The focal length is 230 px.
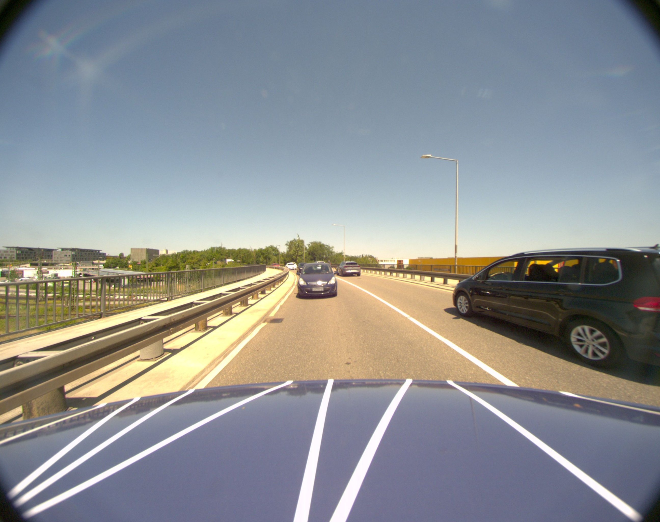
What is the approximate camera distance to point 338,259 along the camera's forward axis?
246 feet

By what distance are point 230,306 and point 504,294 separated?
5910 mm

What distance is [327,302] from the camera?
9.32 metres

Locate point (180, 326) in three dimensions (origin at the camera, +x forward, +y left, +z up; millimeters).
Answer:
(3581, 2326, -970)

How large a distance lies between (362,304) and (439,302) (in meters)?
2.90

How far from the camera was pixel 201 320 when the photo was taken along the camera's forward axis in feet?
14.4

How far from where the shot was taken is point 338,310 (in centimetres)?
785

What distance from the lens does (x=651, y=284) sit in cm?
255

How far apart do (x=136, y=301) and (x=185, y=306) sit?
1.46m

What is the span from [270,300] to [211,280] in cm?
382

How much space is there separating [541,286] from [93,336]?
887 cm

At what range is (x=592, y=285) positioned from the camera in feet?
11.4

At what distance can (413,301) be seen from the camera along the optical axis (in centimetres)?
901

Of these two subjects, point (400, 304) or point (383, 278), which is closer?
point (400, 304)

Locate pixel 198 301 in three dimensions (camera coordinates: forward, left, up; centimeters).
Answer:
(884, 506, -144)

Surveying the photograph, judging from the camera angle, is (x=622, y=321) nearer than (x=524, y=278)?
Yes

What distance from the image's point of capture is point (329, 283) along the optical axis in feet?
31.2

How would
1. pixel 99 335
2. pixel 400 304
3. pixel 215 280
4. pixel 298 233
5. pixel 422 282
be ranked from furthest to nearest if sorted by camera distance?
pixel 298 233, pixel 422 282, pixel 215 280, pixel 400 304, pixel 99 335

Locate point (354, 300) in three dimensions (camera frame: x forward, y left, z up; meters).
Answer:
(9.60, -0.95, -1.54)

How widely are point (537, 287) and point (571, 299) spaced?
0.76m

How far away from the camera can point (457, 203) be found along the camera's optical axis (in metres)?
16.3

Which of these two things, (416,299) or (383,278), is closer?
(416,299)

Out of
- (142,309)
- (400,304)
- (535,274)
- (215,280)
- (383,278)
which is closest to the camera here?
(535,274)
